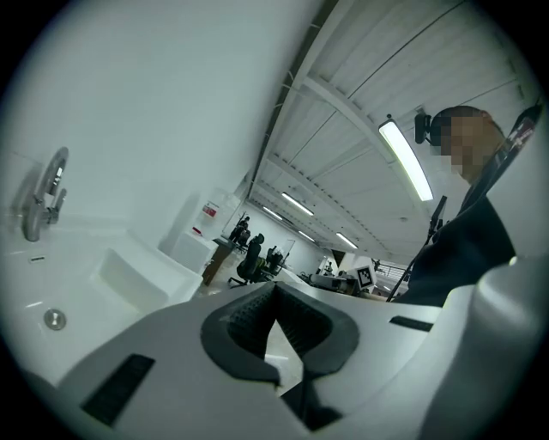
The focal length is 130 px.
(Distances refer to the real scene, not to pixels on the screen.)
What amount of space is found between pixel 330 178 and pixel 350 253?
13.191 ft

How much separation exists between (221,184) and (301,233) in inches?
174.60

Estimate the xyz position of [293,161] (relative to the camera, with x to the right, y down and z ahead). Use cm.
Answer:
(45.4, -131.0, 273.6)

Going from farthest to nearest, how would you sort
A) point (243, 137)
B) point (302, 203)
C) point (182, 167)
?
point (302, 203) → point (243, 137) → point (182, 167)

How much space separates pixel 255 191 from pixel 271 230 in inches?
72.82

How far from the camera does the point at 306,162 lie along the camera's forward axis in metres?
2.563

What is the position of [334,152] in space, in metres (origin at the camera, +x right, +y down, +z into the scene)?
(1.031, -1.128, 1.918)

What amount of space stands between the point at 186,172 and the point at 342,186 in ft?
9.115

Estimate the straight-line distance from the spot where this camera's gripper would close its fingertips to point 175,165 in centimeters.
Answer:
89.2

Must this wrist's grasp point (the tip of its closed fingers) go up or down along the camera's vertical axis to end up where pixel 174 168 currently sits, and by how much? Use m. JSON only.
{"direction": "up", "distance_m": 0.371}

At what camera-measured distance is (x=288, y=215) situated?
562.6 centimetres

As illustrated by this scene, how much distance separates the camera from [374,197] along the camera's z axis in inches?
87.83

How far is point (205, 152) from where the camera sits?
2.868 feet

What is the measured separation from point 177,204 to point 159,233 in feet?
0.913

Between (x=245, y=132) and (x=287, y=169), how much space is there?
1.733 meters

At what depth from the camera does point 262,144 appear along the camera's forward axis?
2533mm

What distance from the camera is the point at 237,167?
1.935 meters

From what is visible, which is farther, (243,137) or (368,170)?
(368,170)

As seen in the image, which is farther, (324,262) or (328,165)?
(324,262)

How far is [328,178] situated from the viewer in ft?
8.551

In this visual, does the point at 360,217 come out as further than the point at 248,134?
Yes

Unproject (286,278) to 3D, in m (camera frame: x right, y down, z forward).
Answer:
(0.408, 1.763, 3.724)

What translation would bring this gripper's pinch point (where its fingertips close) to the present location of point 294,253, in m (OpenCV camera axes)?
(0.888, 1.356, 5.242)

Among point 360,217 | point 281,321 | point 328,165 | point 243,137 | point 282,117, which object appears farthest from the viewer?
point 360,217

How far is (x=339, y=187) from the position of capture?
2.682m

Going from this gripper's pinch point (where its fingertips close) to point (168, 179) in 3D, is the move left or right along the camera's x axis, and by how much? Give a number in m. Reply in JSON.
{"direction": "left", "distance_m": 0.656}

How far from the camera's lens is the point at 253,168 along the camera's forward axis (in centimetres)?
351.8
